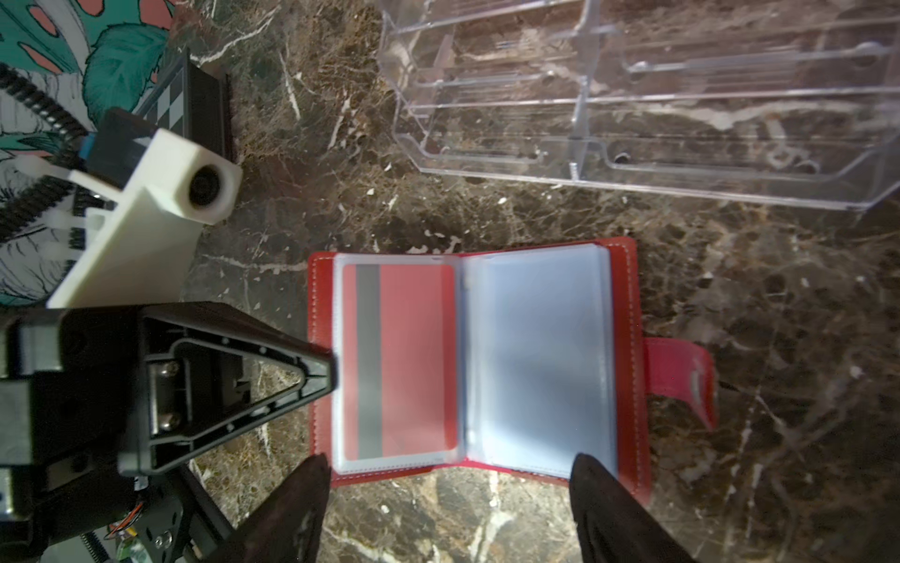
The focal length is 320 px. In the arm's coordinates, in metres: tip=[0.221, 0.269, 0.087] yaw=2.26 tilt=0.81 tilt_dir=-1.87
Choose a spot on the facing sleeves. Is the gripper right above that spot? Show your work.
Facing sleeves: at (536, 360)
Going straight down, the gripper lands at: (512, 427)
Error right in the image ≈ 0.013 m
Error up in the image ≈ 0.030 m
Image right, in the arm's axes = (cos(yaw), sin(yaw)) = (cos(2.26), sin(2.26)) = (-0.636, 0.772)
Image up, in the arm's axes = (-sin(yaw), cos(yaw)) = (-0.772, -0.636)
Move = error right × image right + error up × image up = 0.013 × (-0.636, 0.772) + 0.030 × (-0.772, -0.636) = (-0.031, -0.009) m
New position = tip + move = (0.221, 0.269) + (-0.031, -0.009) = (0.190, 0.260) m
Length of the move = √((-0.031)² + (-0.009)²) = 0.032 m
Lined up (within 0.02 m)? 0.032 ≥ 0.02, so no
